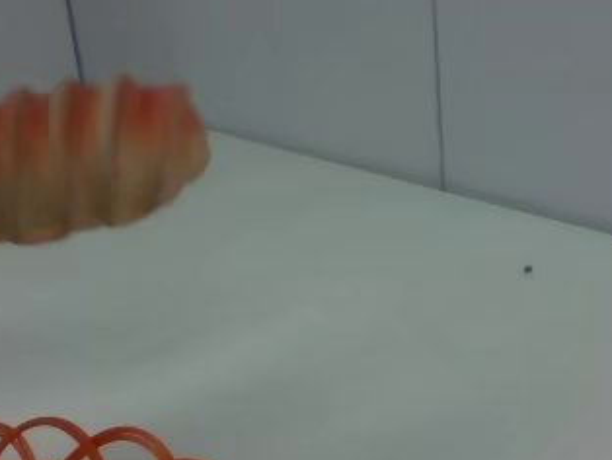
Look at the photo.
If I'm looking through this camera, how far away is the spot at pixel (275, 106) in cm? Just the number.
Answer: 76.9
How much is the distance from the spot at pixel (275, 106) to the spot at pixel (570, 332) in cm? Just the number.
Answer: 33.5
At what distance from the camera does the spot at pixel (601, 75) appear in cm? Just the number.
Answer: 55.3
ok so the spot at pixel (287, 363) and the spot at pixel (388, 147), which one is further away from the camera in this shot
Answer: spot at pixel (388, 147)
